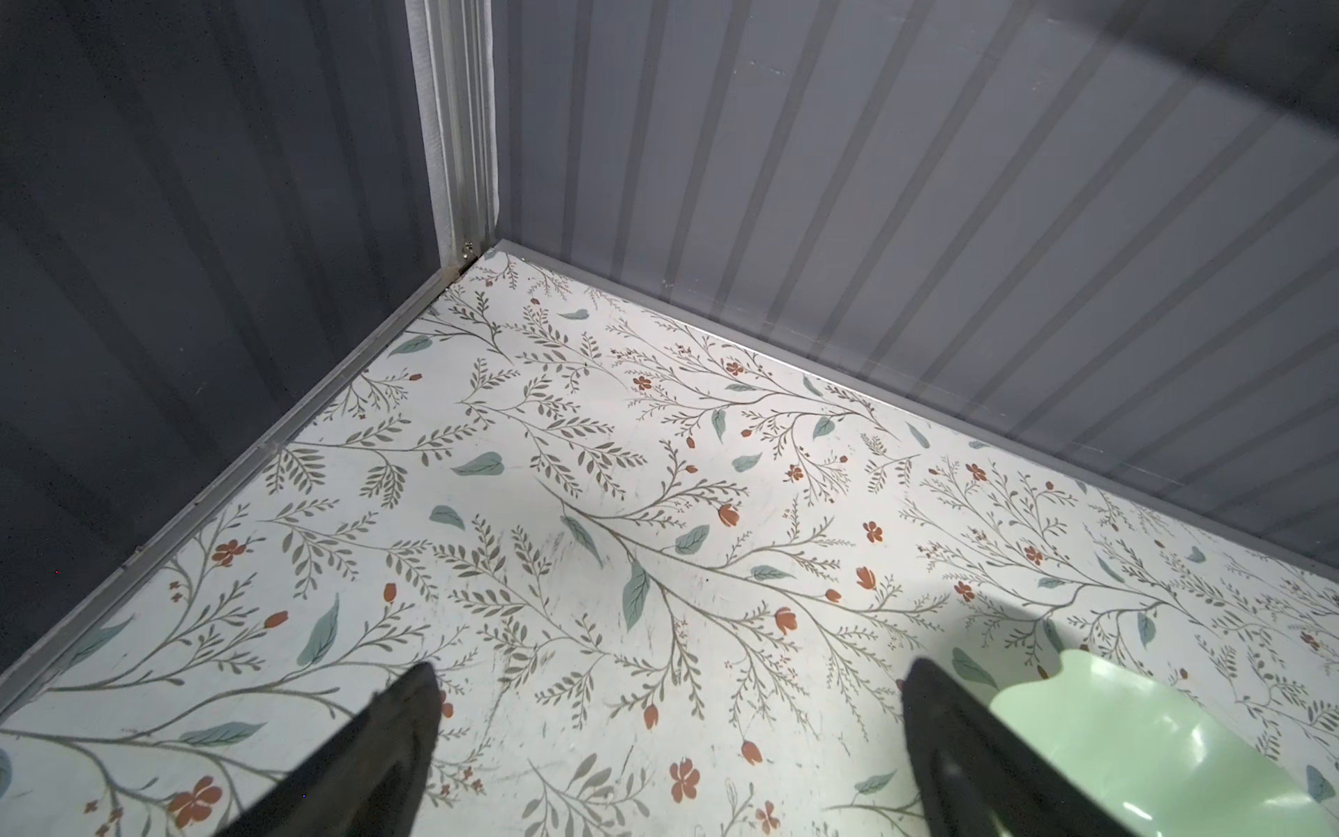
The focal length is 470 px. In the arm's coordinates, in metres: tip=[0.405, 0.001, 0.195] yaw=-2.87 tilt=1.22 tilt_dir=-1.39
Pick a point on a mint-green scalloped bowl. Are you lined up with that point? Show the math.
Mint-green scalloped bowl: pixel (1123, 734)
Going straight down, the gripper lands at: (580, 801)
Error right in the image ≈ 0.298 m
Error up in the image ≈ 0.027 m
Image right, in the arm's axes = (cos(yaw), sin(yaw)) = (cos(-2.87), sin(-2.87)) = (-0.963, -0.268)
Image up, in the arm's axes = (-sin(yaw), cos(yaw)) = (0.268, -0.963)
Move = error right × image right + error up × image up = 0.298 × (-0.963, -0.268) + 0.027 × (0.268, -0.963) = (-0.280, -0.106) m
Goal = tip + move = (0.405, 0.001) + (-0.280, -0.106) = (0.125, -0.105) m
Length of the move = √((-0.280)² + (-0.106)²) = 0.299 m
Lined up (within 0.02 m)? 0.299 ≥ 0.02, so no
